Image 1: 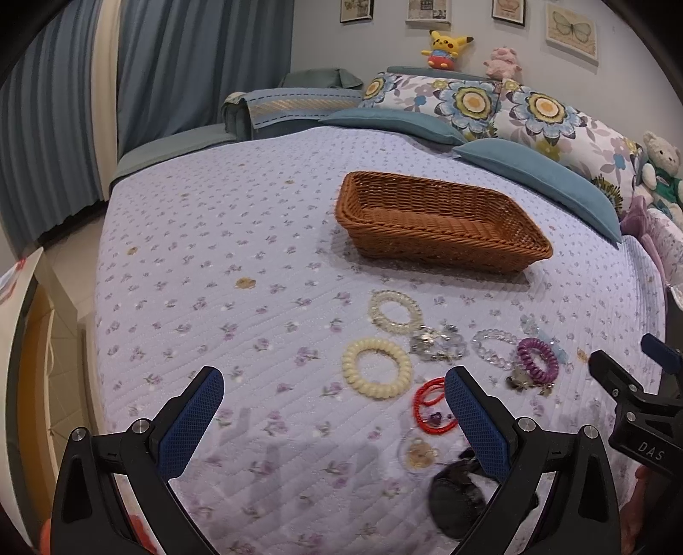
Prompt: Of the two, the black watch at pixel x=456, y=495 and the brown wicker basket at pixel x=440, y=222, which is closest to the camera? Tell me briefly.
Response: Should be the black watch.

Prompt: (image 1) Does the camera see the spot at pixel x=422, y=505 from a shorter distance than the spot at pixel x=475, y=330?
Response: Yes

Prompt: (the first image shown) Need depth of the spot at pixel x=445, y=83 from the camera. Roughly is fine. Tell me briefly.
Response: About 33 inches.

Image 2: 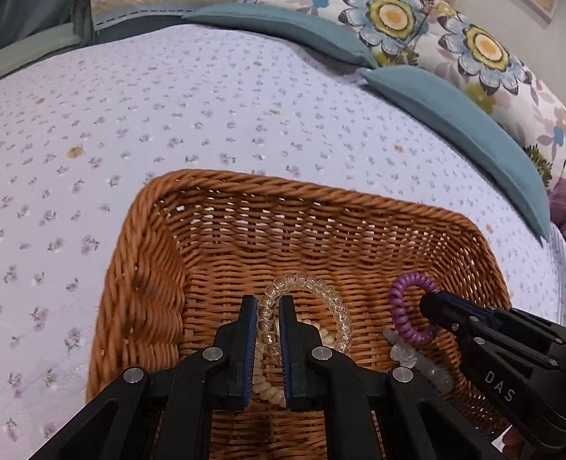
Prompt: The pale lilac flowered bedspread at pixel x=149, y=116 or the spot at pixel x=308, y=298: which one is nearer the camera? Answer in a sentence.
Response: That's the spot at pixel x=308, y=298.

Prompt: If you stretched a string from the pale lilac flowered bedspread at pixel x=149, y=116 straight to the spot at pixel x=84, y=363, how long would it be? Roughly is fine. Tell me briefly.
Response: 11 inches or so.

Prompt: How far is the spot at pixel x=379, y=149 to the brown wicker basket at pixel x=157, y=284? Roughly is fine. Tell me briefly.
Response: About 15 inches.

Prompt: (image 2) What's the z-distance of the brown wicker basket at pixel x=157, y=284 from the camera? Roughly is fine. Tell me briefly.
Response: 5 inches or so.

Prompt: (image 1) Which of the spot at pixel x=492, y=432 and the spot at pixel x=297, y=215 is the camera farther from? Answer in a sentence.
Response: The spot at pixel x=297, y=215 is further.

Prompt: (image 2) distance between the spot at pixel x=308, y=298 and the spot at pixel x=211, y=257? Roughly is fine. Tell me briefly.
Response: Straight line: 3 inches.

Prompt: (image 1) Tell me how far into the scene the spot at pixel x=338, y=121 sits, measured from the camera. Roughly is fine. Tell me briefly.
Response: Looks like 40 inches.

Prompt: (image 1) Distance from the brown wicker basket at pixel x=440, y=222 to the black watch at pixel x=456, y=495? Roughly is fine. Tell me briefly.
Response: roughly 14 inches

